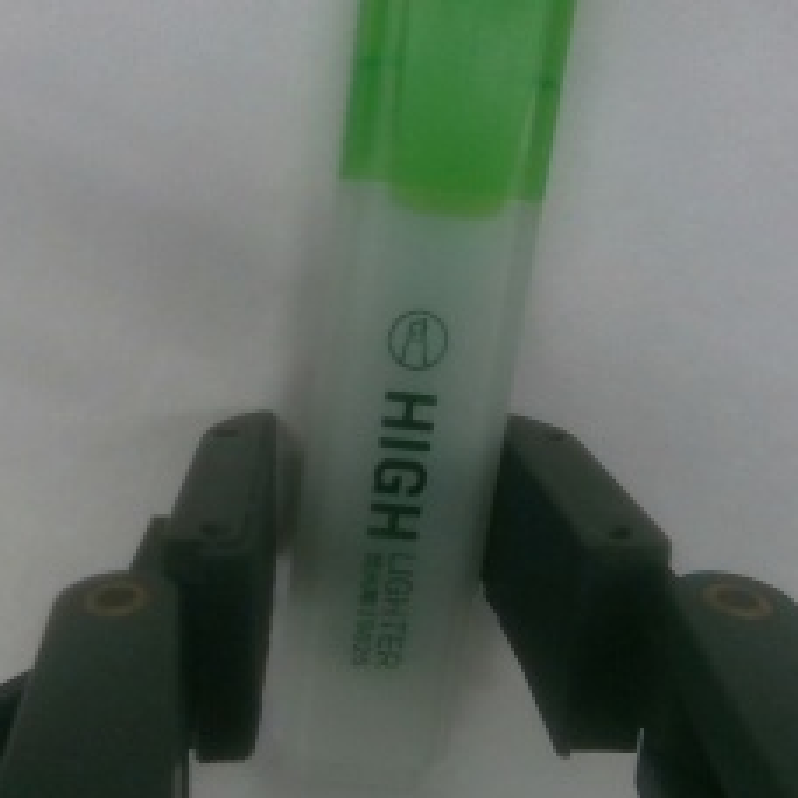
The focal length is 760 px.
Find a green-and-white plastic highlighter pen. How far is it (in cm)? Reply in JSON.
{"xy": [456, 85], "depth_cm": 7.5}
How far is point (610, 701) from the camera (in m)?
0.07
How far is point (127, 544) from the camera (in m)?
0.12
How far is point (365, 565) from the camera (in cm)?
8.8
